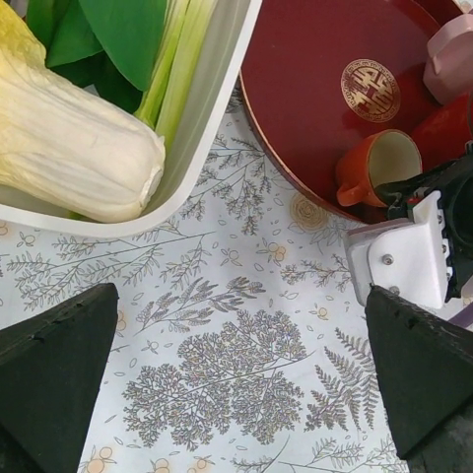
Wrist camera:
To fix the centring error on the red tray @ (330, 76), should the camera be rotated left or right?
=> Right
Gust hitting the red tray @ (330, 76) on its outward-facing side: would it move right or left in the photo?
=> Left
